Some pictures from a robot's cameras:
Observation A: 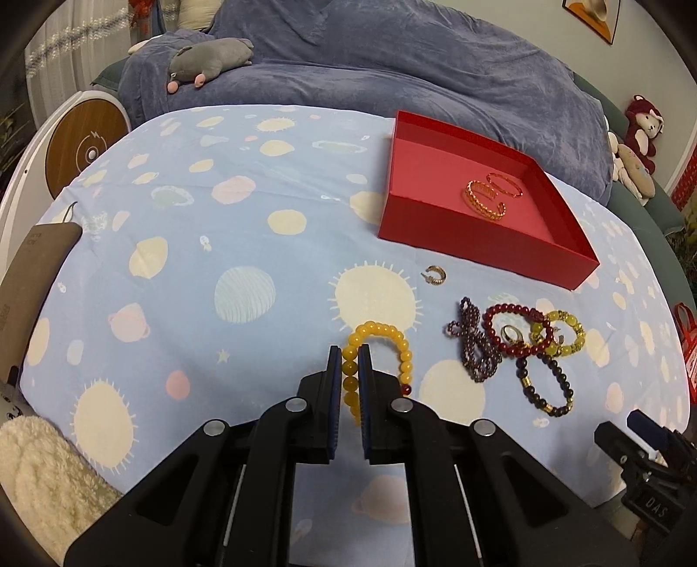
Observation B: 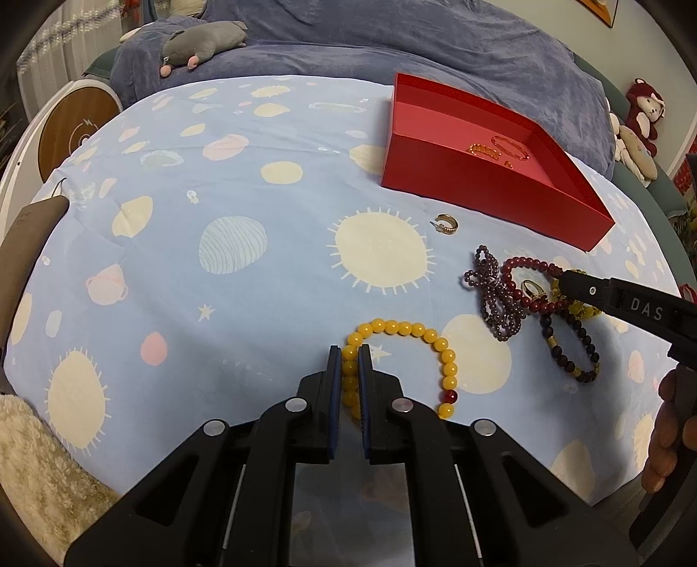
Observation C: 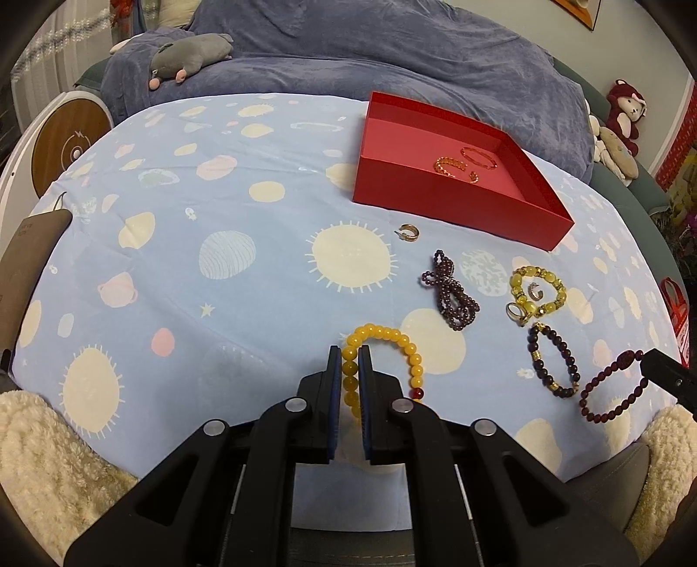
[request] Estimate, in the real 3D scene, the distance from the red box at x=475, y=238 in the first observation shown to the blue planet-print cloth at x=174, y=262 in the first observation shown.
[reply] It comes to 25.1 cm.
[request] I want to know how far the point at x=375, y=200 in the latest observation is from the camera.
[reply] I'd say 23.2 cm.
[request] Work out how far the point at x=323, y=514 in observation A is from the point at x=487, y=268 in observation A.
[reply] Best guess: 23.5 cm.
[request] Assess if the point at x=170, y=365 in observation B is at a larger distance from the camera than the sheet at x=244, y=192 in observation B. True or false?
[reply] false
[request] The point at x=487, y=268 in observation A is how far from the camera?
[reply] 22.8 cm from the camera.
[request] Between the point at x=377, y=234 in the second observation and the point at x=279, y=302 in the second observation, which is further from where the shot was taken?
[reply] I think the point at x=377, y=234 in the second observation.
